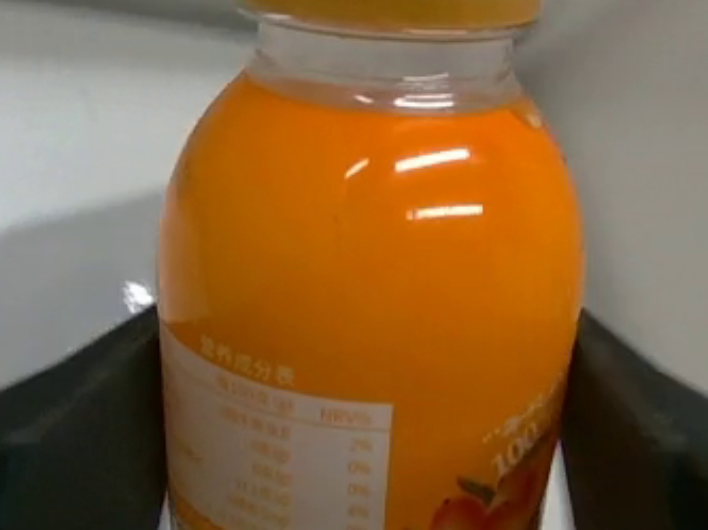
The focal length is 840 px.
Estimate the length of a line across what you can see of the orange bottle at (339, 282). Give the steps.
Real size ≈ 5.7 cm
Endpoints: (160, 282), (581, 282)
Size in the image = 581 - 160 = 421 px
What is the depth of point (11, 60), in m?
0.57
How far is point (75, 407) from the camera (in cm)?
9.7
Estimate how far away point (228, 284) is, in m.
0.10
